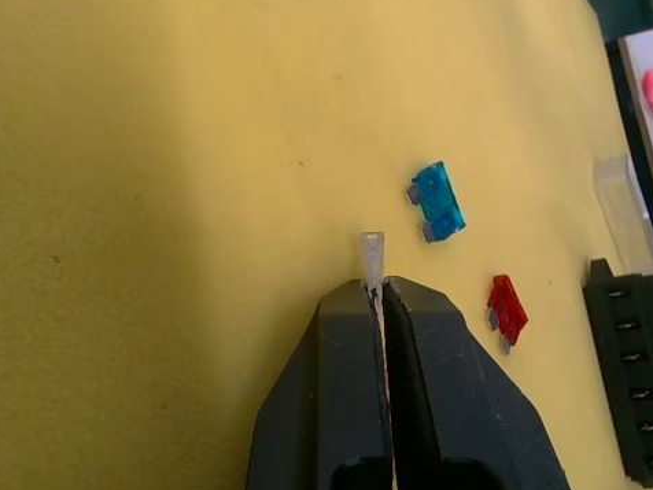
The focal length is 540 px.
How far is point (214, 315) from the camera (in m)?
0.08
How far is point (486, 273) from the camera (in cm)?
16.5
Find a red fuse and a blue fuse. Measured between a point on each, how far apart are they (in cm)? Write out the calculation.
Red fuse: at (508, 316), depth ≈ 16.0 cm
Blue fuse: at (431, 192), depth ≈ 13.5 cm
Offset across the image ≈ 4.4 cm
Depth offset = 16.0 - 13.5 = 2.5 cm
Straight-line distance = √(offset across the image² + depth offset²) = √(4.4² + 2.5²) = 5.1 cm
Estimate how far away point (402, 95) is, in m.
0.15
